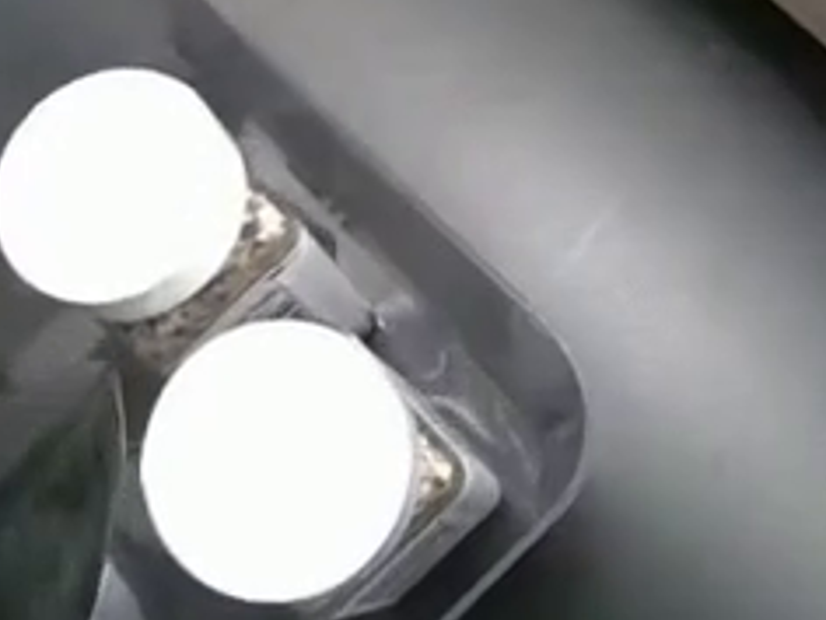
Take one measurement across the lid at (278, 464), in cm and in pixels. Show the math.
Real size ≈ 4.4 cm
Edges: (278, 324), (278, 600)
Apparent size = 600 − 324 = 276 px
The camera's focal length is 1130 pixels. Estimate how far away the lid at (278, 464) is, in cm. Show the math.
Depth = focal length × real size ÷ apparent size = 1130 × 4.4 ÷ 276 = 18.0 cm
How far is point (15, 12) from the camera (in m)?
0.295
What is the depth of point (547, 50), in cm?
31.6
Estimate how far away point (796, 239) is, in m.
0.284
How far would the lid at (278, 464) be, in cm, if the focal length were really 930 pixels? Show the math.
Depth = focal length × real size ÷ apparent size = 930 × 4.4 ÷ 276 = 14.8 cm
